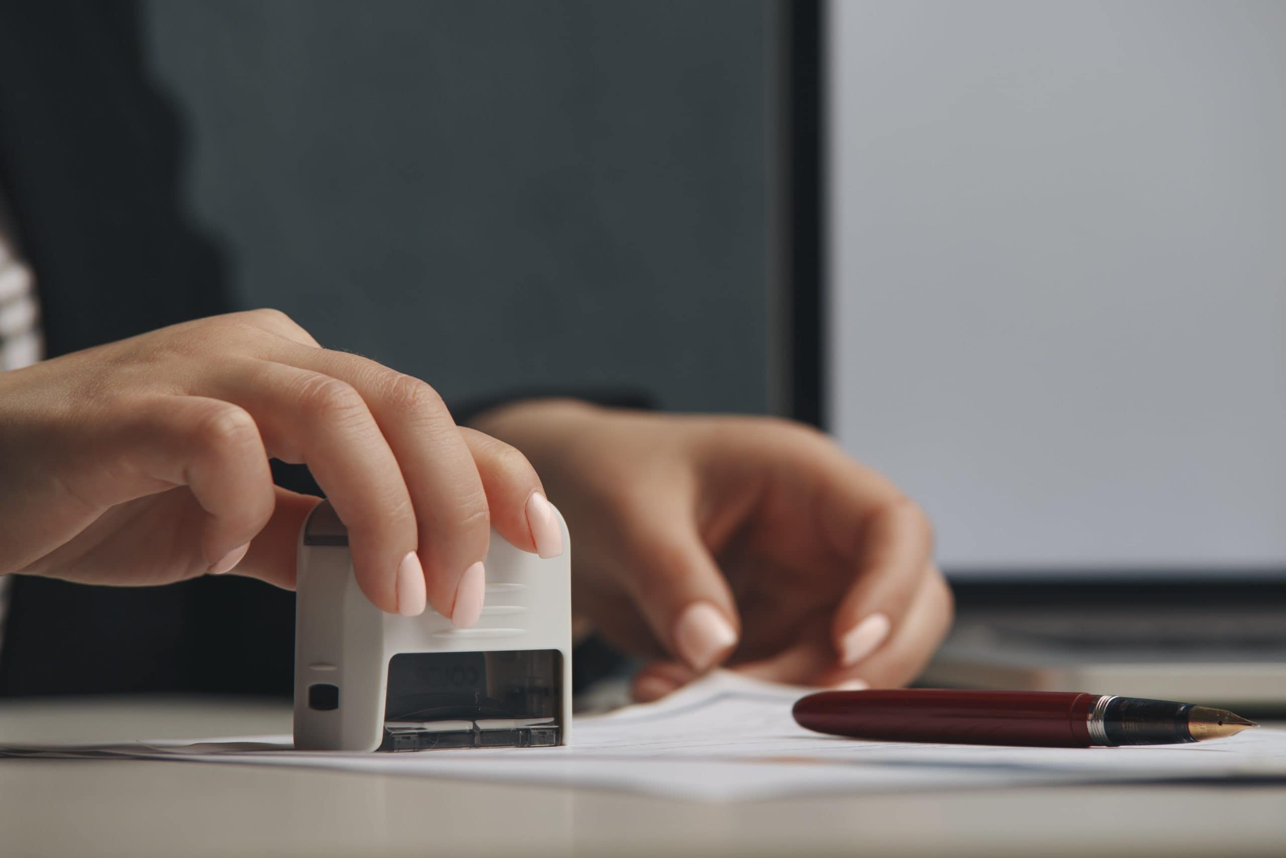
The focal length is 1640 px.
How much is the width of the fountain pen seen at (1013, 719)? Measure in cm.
Approximately 1.1 centimeters

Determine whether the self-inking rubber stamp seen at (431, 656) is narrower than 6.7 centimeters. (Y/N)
Y

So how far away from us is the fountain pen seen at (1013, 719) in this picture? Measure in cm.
Approximately 36.1 centimeters

